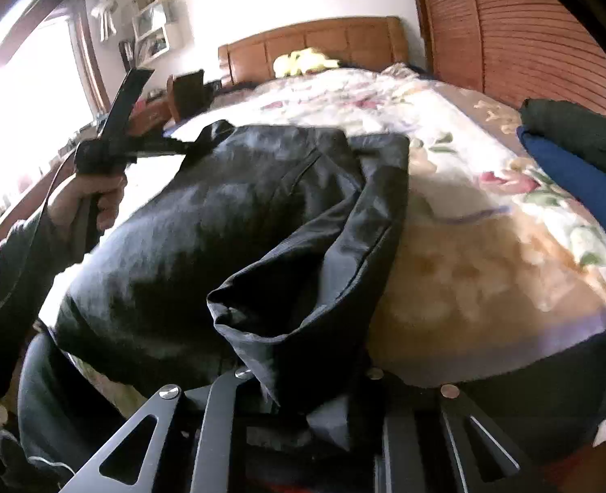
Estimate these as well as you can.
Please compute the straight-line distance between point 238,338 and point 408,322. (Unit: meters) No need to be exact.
roughly 0.11 m

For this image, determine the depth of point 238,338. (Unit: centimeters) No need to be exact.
The camera is 8 cm from point 238,338.

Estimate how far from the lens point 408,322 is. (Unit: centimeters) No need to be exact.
Roughly 15 cm.

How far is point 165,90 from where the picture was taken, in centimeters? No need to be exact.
About 177 cm.

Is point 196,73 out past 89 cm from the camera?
yes

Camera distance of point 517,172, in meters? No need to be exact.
Point 517,172 sits about 0.24 m away.

